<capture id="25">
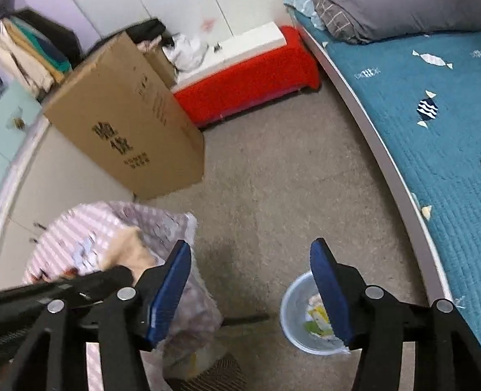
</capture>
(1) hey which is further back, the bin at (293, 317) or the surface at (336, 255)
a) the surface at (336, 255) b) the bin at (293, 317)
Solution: a
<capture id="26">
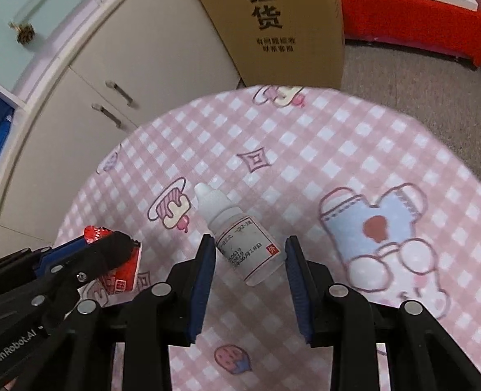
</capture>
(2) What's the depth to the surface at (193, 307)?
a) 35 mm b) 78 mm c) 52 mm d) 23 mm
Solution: b
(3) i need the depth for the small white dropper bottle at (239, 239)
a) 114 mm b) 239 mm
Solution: a
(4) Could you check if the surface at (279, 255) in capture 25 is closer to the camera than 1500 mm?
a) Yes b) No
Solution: a
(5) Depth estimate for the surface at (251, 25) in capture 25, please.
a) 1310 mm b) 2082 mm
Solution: a
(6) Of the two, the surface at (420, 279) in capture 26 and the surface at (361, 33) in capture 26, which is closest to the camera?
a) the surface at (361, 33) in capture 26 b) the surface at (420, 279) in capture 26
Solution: b
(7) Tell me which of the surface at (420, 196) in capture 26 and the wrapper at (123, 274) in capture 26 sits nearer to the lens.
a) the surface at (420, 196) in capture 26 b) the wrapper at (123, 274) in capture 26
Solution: b
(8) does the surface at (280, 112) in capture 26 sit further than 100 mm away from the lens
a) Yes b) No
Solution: a
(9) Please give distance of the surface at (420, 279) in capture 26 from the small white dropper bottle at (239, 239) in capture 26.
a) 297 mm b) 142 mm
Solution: b
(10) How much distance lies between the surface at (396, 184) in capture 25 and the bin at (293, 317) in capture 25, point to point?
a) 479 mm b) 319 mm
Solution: a
